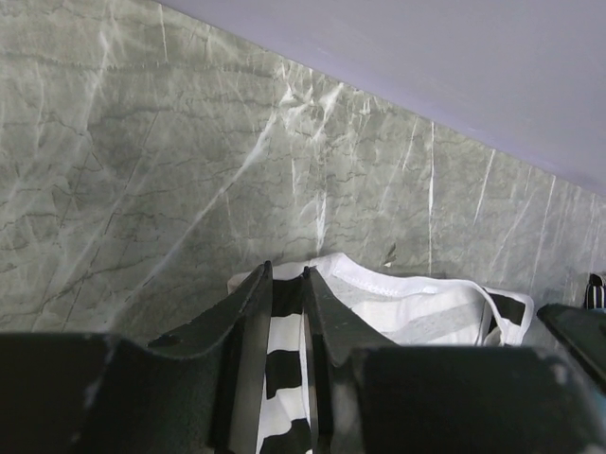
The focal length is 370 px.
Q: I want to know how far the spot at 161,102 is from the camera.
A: ~5.3 inches
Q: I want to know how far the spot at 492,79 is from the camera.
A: ~7.3 inches
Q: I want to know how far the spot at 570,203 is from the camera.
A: ~17.2 inches
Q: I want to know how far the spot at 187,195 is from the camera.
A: ~5.6 inches
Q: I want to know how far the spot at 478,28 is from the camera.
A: ~5.7 inches
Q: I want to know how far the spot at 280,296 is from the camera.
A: ~6.6 inches
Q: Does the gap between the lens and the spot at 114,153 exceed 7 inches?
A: No
